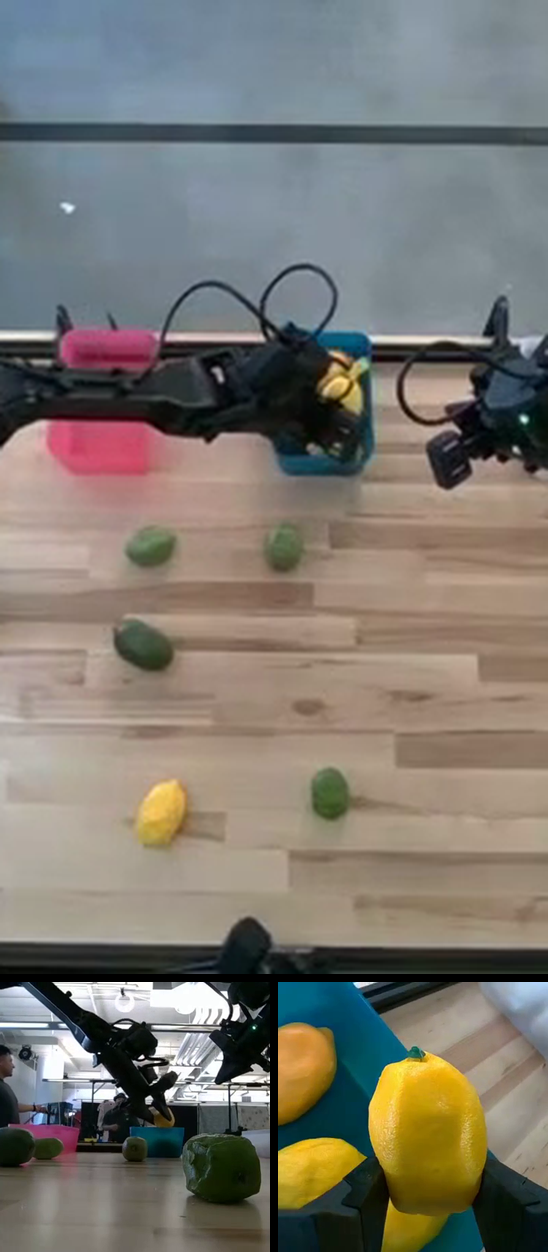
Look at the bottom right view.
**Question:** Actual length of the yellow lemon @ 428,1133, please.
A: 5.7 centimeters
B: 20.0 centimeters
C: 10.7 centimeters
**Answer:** A: 5.7 centimeters

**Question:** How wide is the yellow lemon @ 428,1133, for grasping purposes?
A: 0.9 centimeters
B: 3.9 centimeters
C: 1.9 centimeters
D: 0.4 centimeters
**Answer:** B: 3.9 centimeters

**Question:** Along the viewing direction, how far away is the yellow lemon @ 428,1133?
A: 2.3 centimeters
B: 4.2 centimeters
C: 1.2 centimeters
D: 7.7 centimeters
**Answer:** D: 7.7 centimeters

